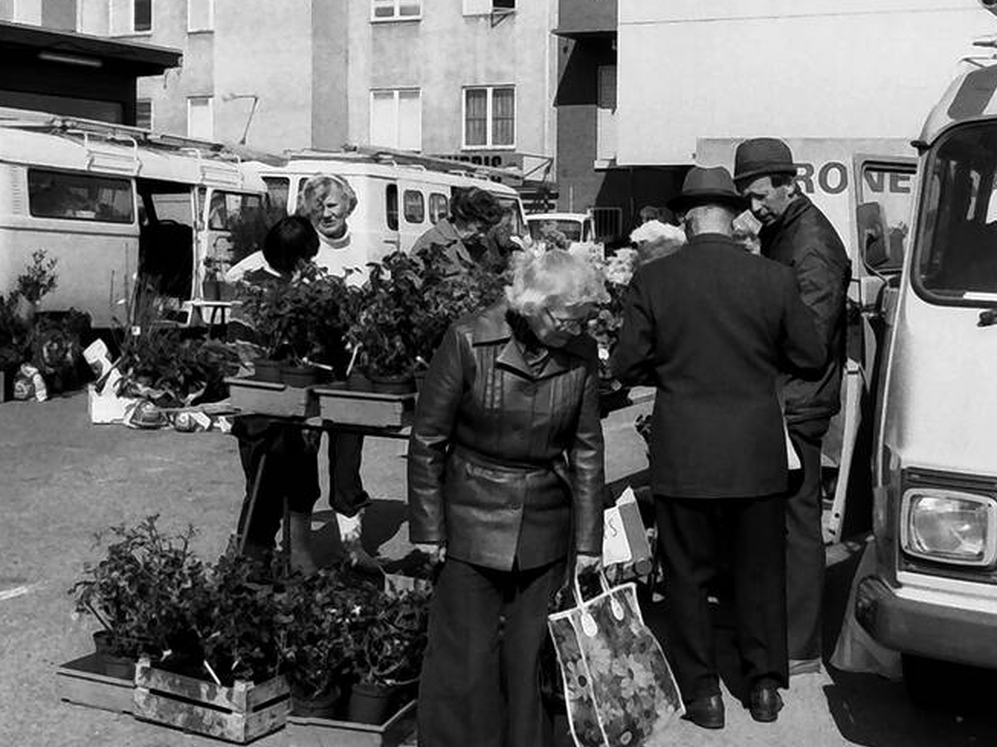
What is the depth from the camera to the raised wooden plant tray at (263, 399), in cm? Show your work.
Edge pixels: (228, 395), (310, 403)
Real size parallel to the image plane ≈ 34.1 cm
Apparent size = √((310 - 228)² + (403 - 395)²) = 82 px
Focal length ≈ 1580 px
Distance from the camera = focal length × real size / apparent size = 1580 × 34.1 / 82 = 657.0 cm
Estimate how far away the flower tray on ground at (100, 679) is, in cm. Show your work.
Edge pixels: (57, 682), (134, 682)
Real size parallel to the image plane ≈ 30.2 cm
Apparent size = 134 - 57 = 77 px
Distance from the camera = focal length × real size / apparent size = 1580 × 30.2 / 77 = 619.7 cm
